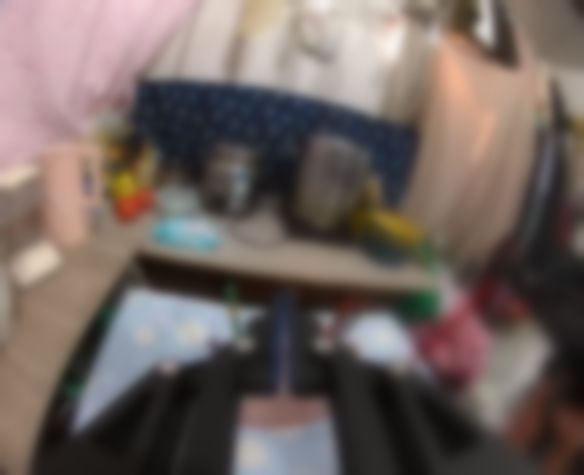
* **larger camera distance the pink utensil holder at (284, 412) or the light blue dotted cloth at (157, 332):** light blue dotted cloth
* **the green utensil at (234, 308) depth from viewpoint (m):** 0.256
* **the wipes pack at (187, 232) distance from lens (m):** 0.650
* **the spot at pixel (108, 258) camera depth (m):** 0.460
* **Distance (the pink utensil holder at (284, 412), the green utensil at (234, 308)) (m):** 0.177
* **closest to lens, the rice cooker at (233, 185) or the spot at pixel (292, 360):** spot at pixel (292, 360)
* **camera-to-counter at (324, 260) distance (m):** 0.798
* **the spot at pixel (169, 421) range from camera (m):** 0.045
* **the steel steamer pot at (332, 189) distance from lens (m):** 0.816
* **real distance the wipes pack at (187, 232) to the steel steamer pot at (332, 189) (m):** 0.489
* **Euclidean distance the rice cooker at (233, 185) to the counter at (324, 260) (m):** 0.413
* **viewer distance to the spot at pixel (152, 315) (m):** 0.417
